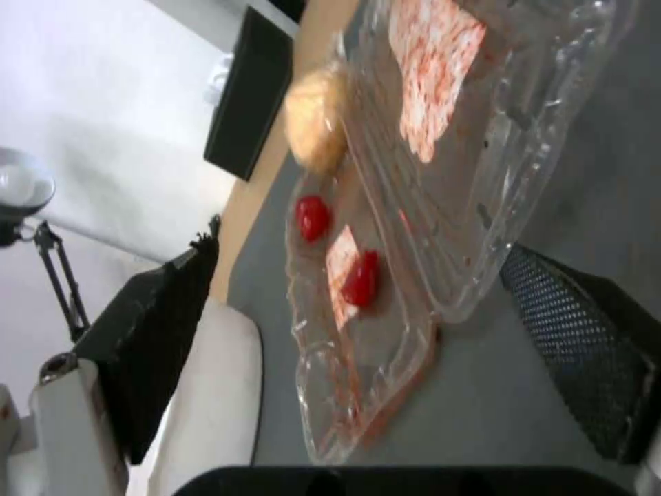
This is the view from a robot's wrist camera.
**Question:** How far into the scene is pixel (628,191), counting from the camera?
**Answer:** Depth: 11.9 cm.

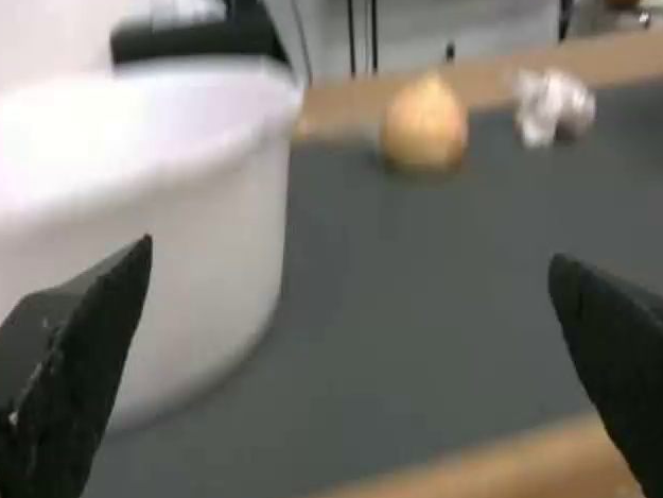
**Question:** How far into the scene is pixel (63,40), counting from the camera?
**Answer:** Depth: 70.4 cm.

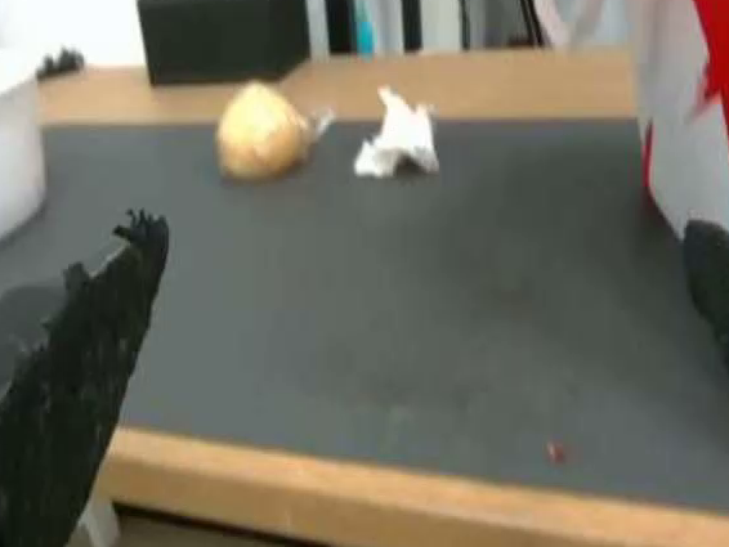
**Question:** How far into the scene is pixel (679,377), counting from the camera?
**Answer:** Depth: 29.9 cm.

